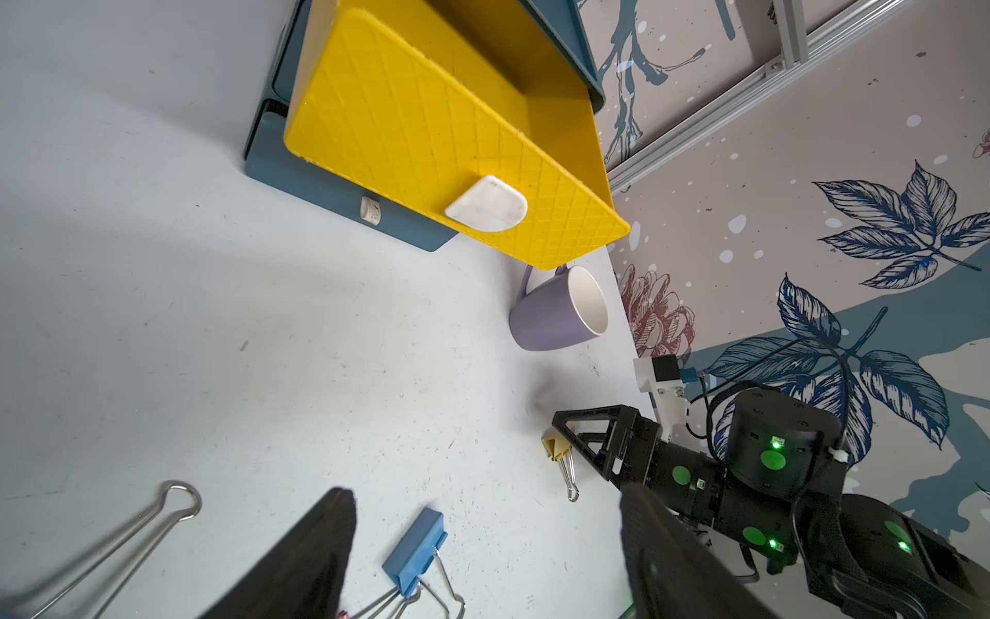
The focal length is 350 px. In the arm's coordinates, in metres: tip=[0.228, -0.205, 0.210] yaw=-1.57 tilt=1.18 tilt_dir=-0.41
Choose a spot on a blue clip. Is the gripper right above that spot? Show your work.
Blue clip: pixel (407, 564)
Spot straight below the gripper: (267, 513)
Gap right in the picture ≈ 0.096 m
Gap up in the picture ≈ -0.028 m
Picture right, in the arm's axes = (cos(yaw), sin(yaw)) = (cos(-1.57), sin(-1.57)) = (0.001, -1.000)
Picture up, in the arm's axes = (-sin(yaw), cos(yaw)) = (1.000, 0.001)
Move = gap right × picture right + gap up × picture up = 0.096 × (0.001, -1.000) + (-0.028) × (1.000, 0.001) = (-0.028, -0.096) m
Target = tip + move = (0.228, -0.205) + (-0.028, -0.096) = (0.200, -0.301) m
Distance to move = √((-0.028)² + (-0.096)²) = 0.100 m
Lined up (within 0.02 m)? 0.100 ≥ 0.02, so no
